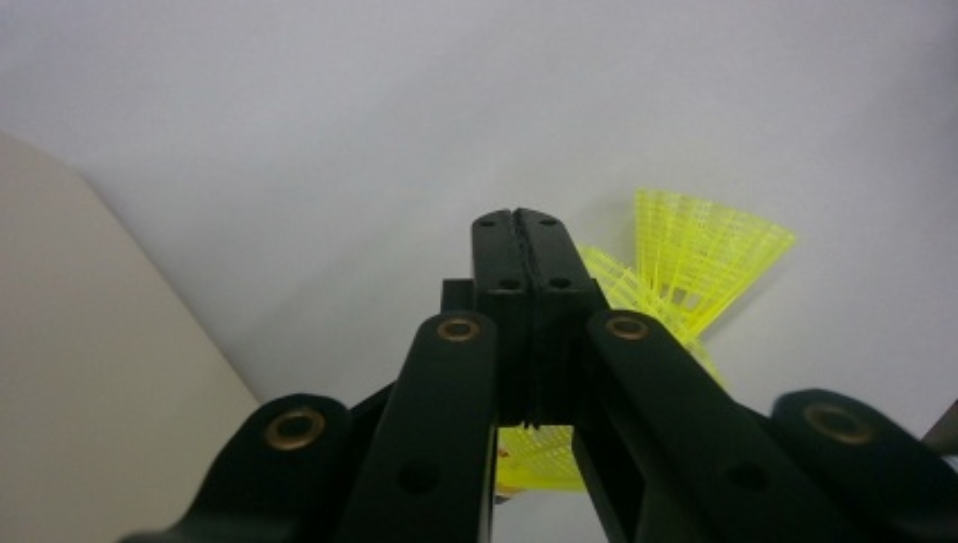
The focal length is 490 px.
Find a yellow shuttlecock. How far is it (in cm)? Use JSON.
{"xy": [710, 245], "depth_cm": 18.3}
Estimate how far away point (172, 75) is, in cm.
23.9
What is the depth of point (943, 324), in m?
0.238
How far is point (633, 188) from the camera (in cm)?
24.1
